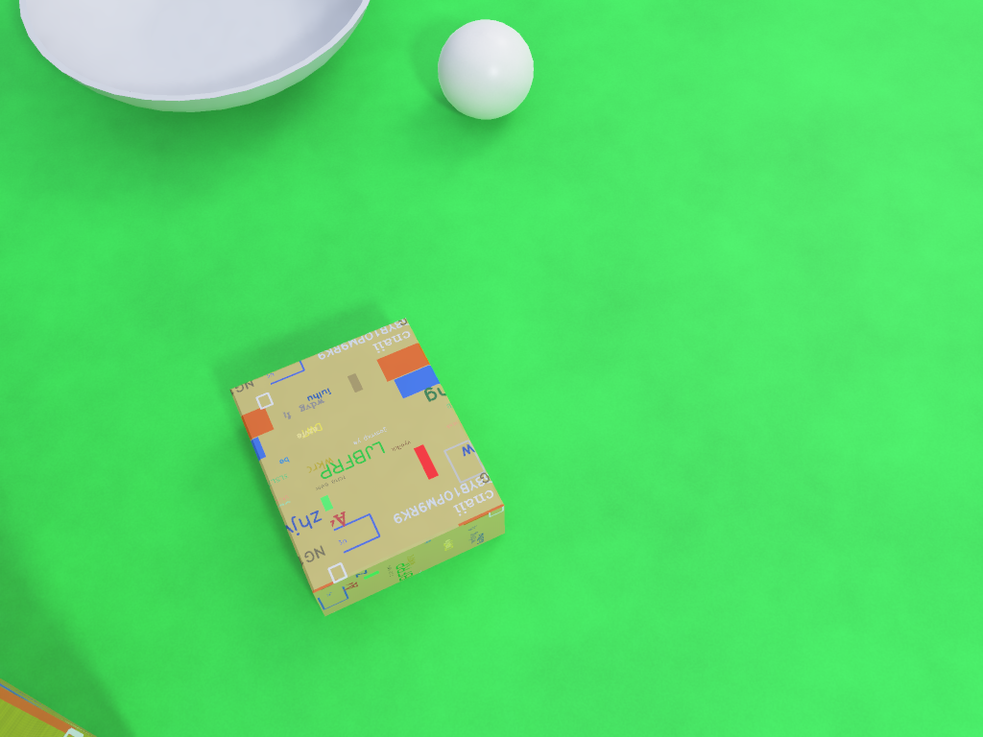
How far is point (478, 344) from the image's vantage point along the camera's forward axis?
422 millimetres

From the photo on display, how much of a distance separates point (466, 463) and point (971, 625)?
18.4 cm

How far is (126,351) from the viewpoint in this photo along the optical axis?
0.423m

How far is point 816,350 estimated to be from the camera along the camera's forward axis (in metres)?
0.419

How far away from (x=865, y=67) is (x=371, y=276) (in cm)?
25.6

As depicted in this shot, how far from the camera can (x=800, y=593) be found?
14.56 inches

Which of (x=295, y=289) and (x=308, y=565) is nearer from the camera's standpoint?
(x=308, y=565)

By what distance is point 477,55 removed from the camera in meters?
0.447

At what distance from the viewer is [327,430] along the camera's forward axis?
1.225 feet

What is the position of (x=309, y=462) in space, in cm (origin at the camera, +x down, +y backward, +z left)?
(3.3, -36.7, 6.4)

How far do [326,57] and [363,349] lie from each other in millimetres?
148

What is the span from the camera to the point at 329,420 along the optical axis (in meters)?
0.375

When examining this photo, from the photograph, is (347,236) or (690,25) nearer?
(347,236)

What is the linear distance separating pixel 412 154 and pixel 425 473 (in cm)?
17.2

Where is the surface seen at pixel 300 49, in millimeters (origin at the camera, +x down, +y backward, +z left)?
(-152, -500, 91)

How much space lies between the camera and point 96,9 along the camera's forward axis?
19.84 inches

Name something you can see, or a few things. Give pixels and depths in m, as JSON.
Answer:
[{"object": "box", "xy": [368, 464], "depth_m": 0.366}]

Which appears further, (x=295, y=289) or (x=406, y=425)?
(x=295, y=289)
